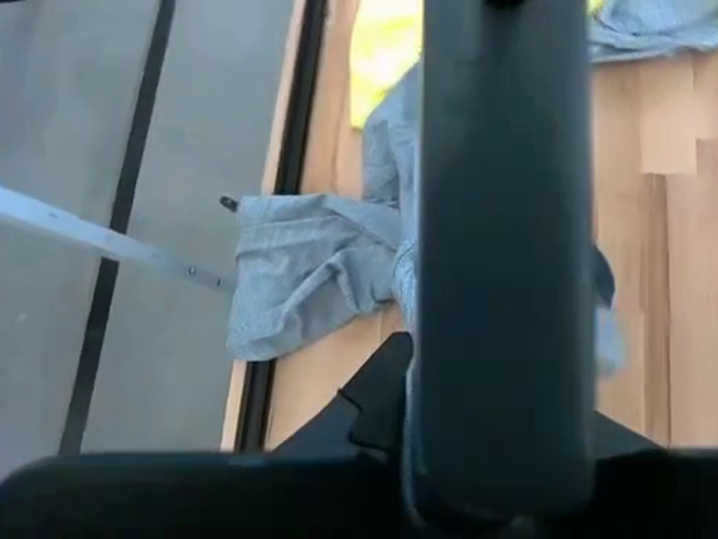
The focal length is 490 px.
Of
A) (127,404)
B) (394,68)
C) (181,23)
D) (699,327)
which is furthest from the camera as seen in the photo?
(181,23)

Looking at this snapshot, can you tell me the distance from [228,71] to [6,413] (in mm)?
1282

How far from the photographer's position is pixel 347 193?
0.49m

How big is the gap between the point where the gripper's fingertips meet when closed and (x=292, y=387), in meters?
0.37

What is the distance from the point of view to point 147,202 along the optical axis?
5.288 ft

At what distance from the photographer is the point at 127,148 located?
169.5 cm

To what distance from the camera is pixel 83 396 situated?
4.864 feet

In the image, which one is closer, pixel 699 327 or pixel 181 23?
pixel 699 327

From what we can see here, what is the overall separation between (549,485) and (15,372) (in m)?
1.90

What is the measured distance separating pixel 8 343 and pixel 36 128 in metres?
0.79

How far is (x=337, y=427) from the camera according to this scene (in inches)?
2.52

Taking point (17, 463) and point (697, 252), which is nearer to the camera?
point (697, 252)

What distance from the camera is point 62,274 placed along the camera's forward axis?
162.2 centimetres

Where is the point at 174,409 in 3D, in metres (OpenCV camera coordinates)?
(-0.512, 0.391, 1.383)

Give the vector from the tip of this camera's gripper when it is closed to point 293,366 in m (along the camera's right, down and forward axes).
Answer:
(-0.078, 0.071, 0.352)

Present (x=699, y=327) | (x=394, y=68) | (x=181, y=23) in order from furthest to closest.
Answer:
(x=181, y=23), (x=394, y=68), (x=699, y=327)

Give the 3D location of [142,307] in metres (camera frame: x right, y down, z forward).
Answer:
(-0.646, 0.115, 1.502)

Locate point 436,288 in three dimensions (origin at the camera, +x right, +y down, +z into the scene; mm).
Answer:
(9, 2, 53)

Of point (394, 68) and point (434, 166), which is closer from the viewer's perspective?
point (434, 166)

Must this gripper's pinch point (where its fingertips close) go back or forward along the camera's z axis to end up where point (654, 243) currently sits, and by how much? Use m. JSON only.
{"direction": "forward", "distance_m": 0.280}

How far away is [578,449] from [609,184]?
0.42 metres

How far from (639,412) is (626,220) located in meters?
0.16

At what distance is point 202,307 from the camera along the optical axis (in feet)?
4.73

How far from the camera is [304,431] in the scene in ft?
0.21

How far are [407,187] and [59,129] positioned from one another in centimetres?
182.6

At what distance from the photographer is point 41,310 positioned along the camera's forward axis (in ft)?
5.28

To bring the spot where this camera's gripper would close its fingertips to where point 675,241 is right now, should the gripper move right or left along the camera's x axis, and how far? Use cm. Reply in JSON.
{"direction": "right", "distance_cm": 24.6}
